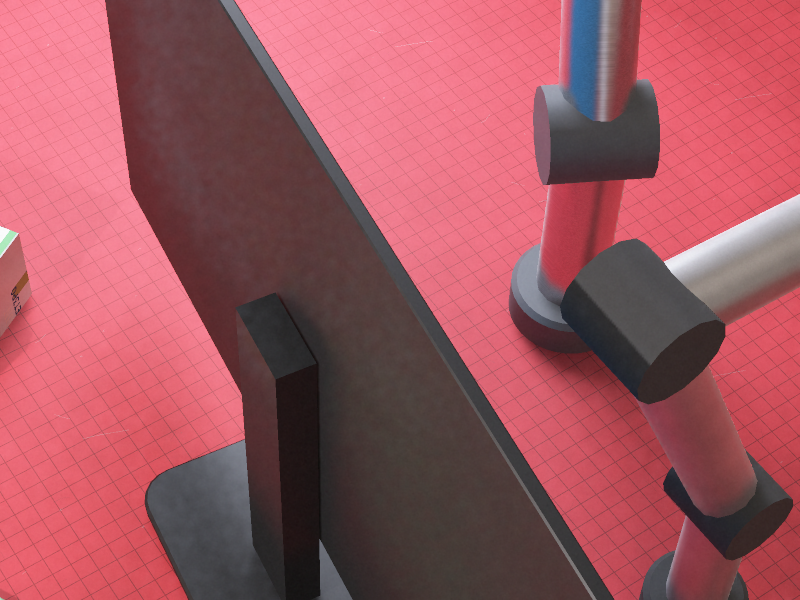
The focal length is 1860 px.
What's the distance from my viewpoint to point x=419, y=270? Use centimeters. Roughly is fine.
~143 cm.
Where along the depth axis is point x=347, y=264, counting from the camera? Use centimeters. Roughly is fine.
~91 cm.
farther from camera: point x=756, y=555 than point x=362, y=403?
Yes.
Where along the depth axis is point x=88, y=305, counting from the camera? Use centimeters. Roughly is fine.
~140 cm.
For this photo, is point x=568, y=562 or point x=544, y=190 closer to the camera?
Point x=568, y=562.
If I drew a straight line from point x=88, y=305 to point x=756, y=555, how long would it be? Use centimeters. Roughly is fine.
~52 cm.
How far off is point x=419, y=270 from point x=347, y=264? Use centimeters. Roughly is fine.
~52 cm.
